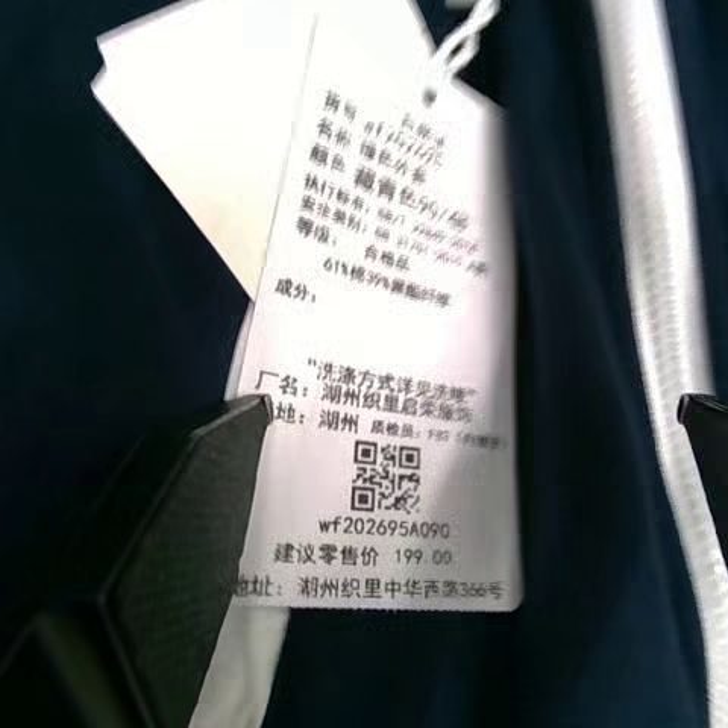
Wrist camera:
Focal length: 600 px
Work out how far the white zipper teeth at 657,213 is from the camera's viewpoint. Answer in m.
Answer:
The camera is separated from the white zipper teeth at 657,213 by 0.129 m.
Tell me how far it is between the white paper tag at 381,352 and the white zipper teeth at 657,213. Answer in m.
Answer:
From the white paper tag at 381,352 to the white zipper teeth at 657,213 it is 0.068 m.
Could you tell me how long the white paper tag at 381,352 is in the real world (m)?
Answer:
A ruler laid along the white paper tag at 381,352 would read about 0.111 m.
